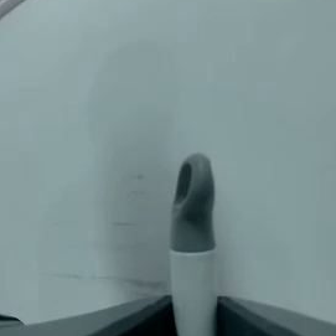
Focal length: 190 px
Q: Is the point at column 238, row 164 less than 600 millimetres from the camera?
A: Yes.
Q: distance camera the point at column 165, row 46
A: About 397 millimetres.
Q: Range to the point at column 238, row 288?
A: About 266 millimetres.
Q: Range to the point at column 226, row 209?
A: About 300 millimetres.
